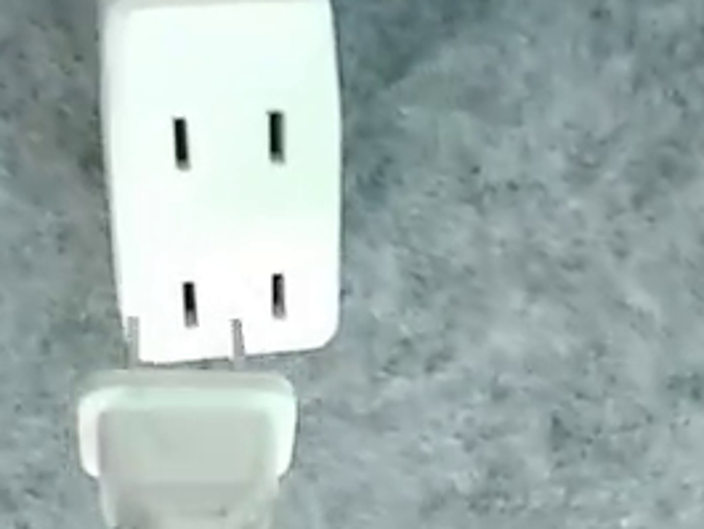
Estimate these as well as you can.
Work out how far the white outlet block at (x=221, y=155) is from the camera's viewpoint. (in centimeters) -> 17.0 centimeters.
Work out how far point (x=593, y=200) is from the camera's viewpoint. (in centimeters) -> 19.9 centimeters.
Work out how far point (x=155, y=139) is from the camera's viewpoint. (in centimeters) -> 16.8 centimeters.
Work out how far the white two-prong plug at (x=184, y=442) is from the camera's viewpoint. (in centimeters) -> 13.1 centimeters.
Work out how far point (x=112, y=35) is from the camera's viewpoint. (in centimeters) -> 16.5 centimeters.
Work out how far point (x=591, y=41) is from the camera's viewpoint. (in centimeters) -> 18.9 centimeters.
